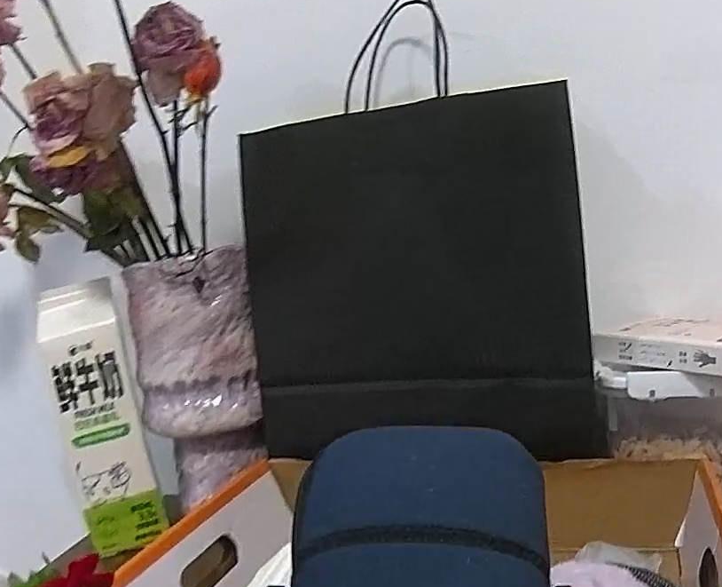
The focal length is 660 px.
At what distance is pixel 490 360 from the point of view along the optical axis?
0.44m

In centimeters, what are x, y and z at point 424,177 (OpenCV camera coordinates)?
(4.2, -8.1, 45.2)

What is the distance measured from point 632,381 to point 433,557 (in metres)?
0.34

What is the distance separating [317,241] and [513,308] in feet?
0.49

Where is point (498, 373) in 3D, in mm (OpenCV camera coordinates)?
(94, 54, 443)

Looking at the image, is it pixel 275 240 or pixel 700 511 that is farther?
pixel 275 240

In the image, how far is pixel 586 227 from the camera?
525 mm

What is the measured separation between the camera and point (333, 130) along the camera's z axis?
18.72 inches

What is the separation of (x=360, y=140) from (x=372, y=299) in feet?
0.38

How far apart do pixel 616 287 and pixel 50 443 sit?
67.0 centimetres

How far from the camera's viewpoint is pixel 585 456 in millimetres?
425

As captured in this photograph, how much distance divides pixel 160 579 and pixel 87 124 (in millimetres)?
309

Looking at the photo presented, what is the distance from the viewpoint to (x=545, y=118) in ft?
1.34

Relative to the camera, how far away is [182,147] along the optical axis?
2.079ft

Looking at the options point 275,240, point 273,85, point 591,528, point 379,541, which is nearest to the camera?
point 379,541

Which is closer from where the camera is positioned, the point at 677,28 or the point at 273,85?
the point at 677,28

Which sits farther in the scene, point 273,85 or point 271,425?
point 273,85

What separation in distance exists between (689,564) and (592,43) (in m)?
0.41

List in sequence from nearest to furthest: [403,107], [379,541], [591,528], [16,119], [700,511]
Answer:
1. [379,541]
2. [700,511]
3. [591,528]
4. [403,107]
5. [16,119]

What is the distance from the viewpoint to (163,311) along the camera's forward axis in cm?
51.1

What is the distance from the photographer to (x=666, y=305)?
51.0cm

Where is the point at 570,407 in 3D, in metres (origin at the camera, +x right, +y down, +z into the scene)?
(0.142, 0.074, 0.425)

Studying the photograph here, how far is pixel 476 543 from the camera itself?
125mm
